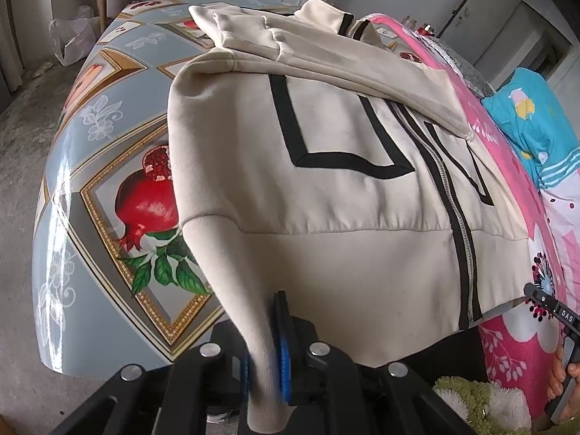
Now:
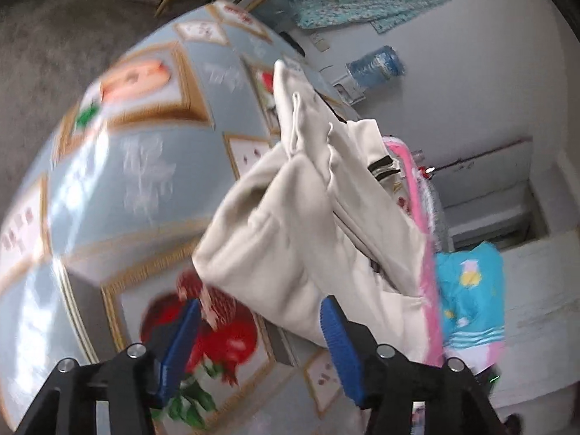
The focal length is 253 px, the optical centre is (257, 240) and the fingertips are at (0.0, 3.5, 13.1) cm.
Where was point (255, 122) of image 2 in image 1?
[187, 49]
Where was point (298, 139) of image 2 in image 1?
[224, 35]
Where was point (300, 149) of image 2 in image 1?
[229, 38]
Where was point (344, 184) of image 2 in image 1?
[306, 48]
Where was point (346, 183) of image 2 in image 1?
[308, 47]
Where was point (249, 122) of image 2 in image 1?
[182, 51]
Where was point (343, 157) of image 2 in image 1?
[293, 32]
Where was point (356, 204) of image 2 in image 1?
[334, 59]
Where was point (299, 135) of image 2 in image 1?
[224, 33]
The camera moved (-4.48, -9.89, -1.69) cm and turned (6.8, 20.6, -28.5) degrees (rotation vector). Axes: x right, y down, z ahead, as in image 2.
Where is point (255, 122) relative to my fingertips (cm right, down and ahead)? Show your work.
Same point in image 1: (187, 49)
Lens distortion: too large to triangulate
Depth by eye ≈ 23.1 cm
Right of the camera ≈ -0.3 cm
Down from the camera ≈ -11.7 cm
Offset = (right, down, depth) - fingertips = (-0.3, -11.7, 23.1) - (0.0, 3.5, 13.1) = (-0.3, -15.2, 10.0) cm
Between the fingers? no
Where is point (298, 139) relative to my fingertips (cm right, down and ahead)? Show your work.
Same point in image 1: (224, 35)
Lens distortion: too large to triangulate
Depth by eye ≈ 23.1 cm
Right of the camera ≈ 3.9 cm
Down from the camera ≈ -9.9 cm
Offset = (right, down, depth) - fingertips = (3.9, -9.9, 23.1) - (0.0, 3.5, 13.1) = (3.9, -13.4, 10.0) cm
Between the fingers? no
